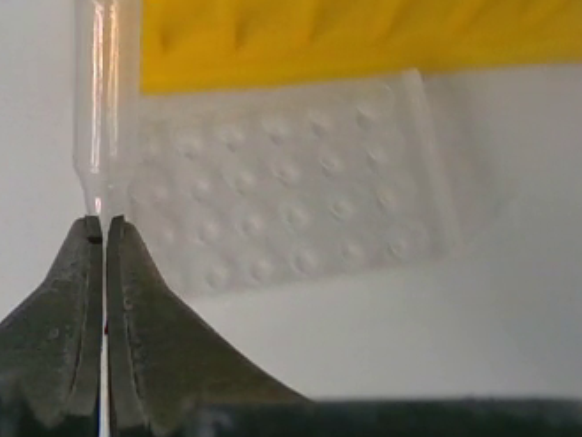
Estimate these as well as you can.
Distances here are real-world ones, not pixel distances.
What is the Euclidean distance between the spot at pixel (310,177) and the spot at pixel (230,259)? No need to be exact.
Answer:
approx. 49 mm
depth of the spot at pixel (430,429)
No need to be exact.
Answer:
approx. 36 mm
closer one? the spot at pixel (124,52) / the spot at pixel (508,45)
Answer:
the spot at pixel (124,52)
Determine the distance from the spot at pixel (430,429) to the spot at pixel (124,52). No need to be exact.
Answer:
approx. 110 mm
